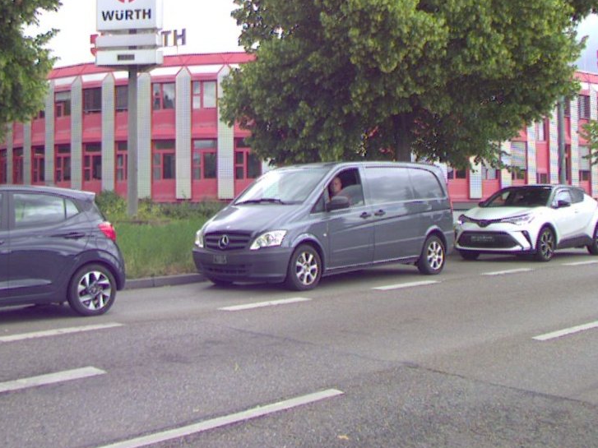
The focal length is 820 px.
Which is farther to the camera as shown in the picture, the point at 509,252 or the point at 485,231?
the point at 509,252

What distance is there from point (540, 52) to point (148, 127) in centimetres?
2541

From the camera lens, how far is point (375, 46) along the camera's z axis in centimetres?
1660

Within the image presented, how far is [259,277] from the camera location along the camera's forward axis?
11.6m

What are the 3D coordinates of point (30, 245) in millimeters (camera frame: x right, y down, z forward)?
(-2885, 234, 8533)

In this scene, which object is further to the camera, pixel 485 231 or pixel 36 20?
pixel 485 231

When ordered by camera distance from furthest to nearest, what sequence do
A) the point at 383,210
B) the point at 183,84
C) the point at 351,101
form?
the point at 183,84
the point at 351,101
the point at 383,210

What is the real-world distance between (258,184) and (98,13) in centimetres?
1561

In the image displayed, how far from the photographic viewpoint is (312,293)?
423 inches

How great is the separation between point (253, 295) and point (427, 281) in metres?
2.81

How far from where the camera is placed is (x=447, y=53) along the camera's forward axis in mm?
18001

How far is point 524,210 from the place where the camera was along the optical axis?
1692 centimetres

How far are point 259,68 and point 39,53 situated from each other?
7.68 meters

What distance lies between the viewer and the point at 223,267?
39.4 feet

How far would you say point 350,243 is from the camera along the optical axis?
12.4m

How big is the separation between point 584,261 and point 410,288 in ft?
18.9

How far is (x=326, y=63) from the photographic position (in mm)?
18194

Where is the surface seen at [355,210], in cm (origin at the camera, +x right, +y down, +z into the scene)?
(81, -20, 1250)

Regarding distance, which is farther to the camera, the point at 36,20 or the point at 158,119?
the point at 158,119

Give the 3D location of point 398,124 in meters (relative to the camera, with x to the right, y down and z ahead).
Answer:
(2.49, -2.49, 21.60)

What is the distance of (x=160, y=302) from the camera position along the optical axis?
32.8 feet

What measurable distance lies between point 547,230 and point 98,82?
2934 cm

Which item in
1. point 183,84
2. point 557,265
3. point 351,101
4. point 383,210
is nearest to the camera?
point 383,210
